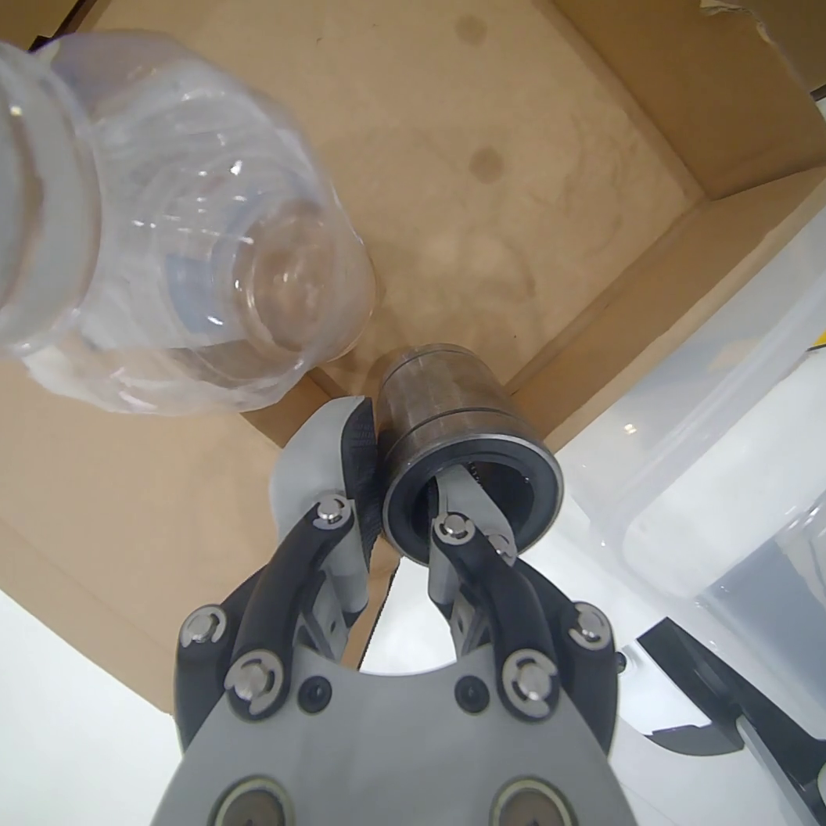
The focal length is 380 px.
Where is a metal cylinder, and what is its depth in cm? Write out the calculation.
Location: (443, 411)
Opposite edges: (381, 457), (545, 446)
Size in the image = sqrt((545 - 381)**2 + (457 - 446)**2) = 164 px
Real size ~ 5.0 cm
Distance = focal length * real size / size in the image = 380 * 5.0 / 164 = 11.6 cm
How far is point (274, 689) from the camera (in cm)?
5.8
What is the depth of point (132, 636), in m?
0.245
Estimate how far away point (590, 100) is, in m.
0.160
